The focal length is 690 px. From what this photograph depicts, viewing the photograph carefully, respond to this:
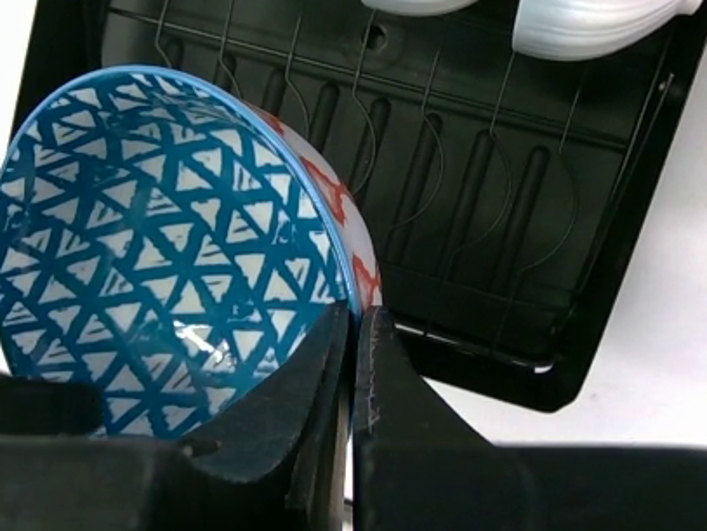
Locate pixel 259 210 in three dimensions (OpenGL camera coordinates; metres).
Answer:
(-0.027, 0.016, -0.202)

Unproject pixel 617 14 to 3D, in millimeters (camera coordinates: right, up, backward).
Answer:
(98, 93, -244)

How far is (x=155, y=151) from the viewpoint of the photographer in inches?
7.67

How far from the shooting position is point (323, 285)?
195mm

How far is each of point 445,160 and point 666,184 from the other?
0.129 m

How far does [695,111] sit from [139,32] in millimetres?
312

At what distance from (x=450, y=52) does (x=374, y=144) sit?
64 millimetres

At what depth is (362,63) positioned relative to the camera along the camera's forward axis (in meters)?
0.367

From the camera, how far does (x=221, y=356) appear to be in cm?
21.5

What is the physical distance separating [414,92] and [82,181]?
0.707ft

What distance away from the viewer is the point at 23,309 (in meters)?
0.199

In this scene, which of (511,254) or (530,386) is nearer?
(530,386)

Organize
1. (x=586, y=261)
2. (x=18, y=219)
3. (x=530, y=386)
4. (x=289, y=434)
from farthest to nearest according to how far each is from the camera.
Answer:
(x=586, y=261)
(x=530, y=386)
(x=18, y=219)
(x=289, y=434)

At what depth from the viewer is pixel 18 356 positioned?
19.8 cm

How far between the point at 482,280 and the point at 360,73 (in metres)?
0.132

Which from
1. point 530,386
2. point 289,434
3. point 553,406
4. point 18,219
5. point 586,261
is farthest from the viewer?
point 586,261

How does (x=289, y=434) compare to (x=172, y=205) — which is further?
(x=172, y=205)

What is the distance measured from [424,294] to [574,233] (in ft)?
0.288

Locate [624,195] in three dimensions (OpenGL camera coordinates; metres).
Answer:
(0.123, 0.032, -0.303)

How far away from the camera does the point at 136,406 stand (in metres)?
0.209

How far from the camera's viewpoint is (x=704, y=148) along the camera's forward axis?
37.4 centimetres

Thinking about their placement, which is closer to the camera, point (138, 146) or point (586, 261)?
point (138, 146)

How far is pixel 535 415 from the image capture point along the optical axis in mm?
420
